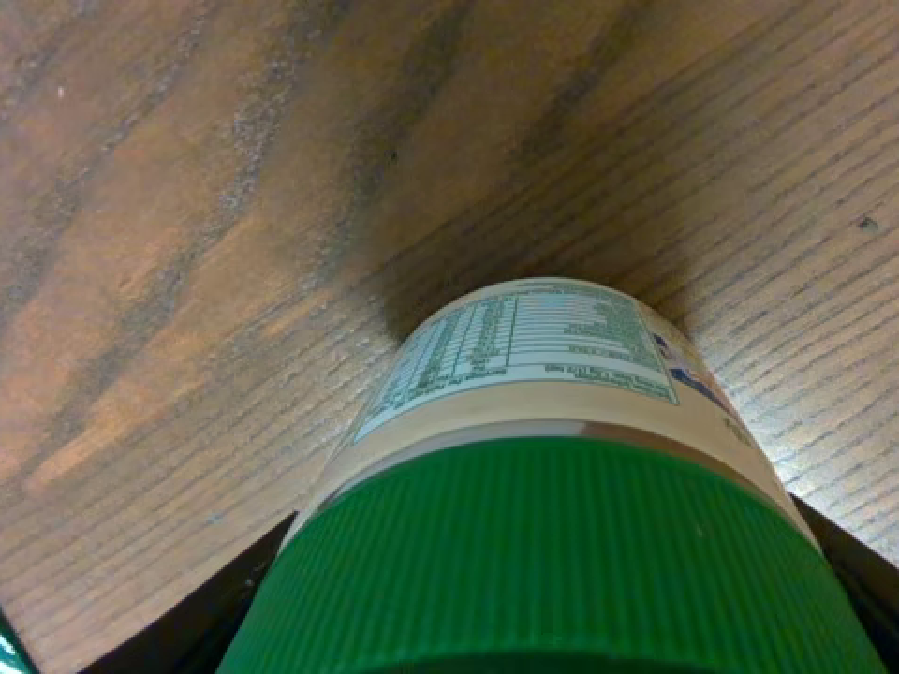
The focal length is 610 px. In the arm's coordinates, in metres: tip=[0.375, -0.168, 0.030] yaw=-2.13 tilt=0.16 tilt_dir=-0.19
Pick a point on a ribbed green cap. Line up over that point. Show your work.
Ribbed green cap: pixel (530, 553)
Spot straight below the gripper: (539, 442)
Error right in the picture: about 0.002 m
Error up in the picture: about 0.026 m (measured parallel to the ground, though from here the point appears below the landing spot)
Picture right, in the arm's axes = (cos(yaw), sin(yaw)) = (cos(-2.13), sin(-2.13)) = (-0.531, -0.848)
Picture up, in the arm's axes = (-sin(yaw), cos(yaw)) = (0.848, -0.531)
Move = error right * picture right + error up * picture up = 0.002 * (-0.531, -0.848) + 0.026 * (0.848, -0.531) = (0.021, -0.016) m
Goal = tip + move = (0.375, -0.168) + (0.021, -0.016) = (0.396, -0.184) m
Distance to move = sqrt(0.021^2 + (-0.016)^2) = 0.026 m
Lined up before the move (within 0.02 m)? 0.026 >= 0.02, so no
